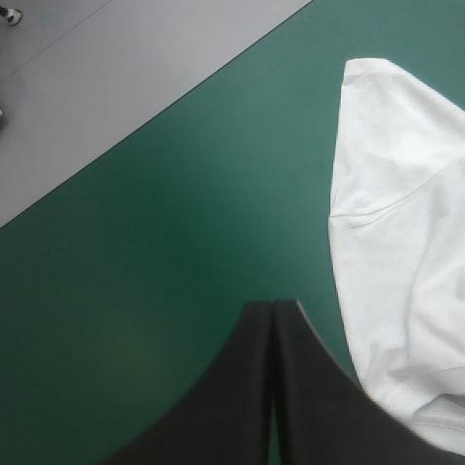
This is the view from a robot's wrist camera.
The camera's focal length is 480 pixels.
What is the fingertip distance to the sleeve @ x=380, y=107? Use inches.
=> About 16.4 in.
